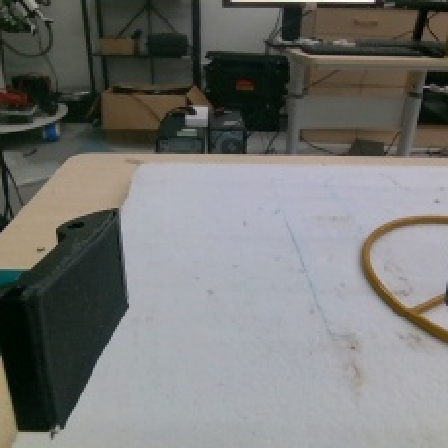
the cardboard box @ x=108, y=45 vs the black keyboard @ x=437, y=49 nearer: black keyboard
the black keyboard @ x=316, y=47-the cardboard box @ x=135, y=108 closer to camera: black keyboard
